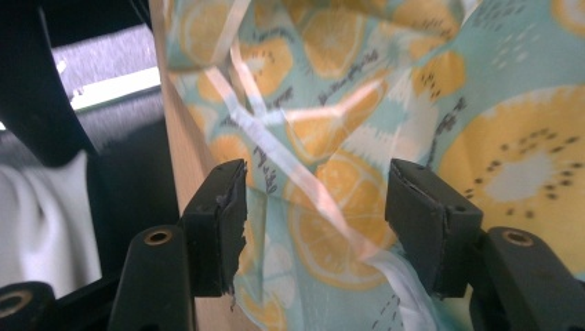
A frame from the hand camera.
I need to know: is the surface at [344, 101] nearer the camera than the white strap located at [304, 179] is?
no
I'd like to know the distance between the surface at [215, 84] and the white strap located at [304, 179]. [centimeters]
Roughly 8.4 centimeters in a straight line.
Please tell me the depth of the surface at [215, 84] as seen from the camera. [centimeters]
The depth is 17.1 centimeters.
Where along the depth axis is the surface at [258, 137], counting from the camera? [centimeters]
That's 14.6 centimeters.
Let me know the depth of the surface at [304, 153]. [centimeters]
It's 13.7 centimeters away.
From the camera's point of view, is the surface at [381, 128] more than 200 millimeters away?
no
